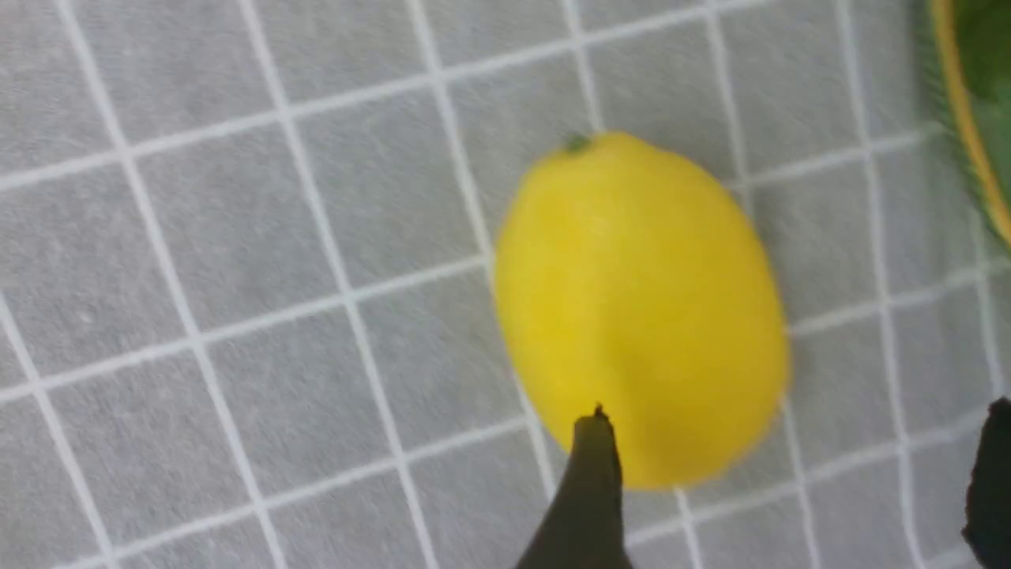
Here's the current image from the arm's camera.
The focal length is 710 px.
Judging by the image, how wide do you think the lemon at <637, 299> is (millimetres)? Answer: 62 millimetres wide.
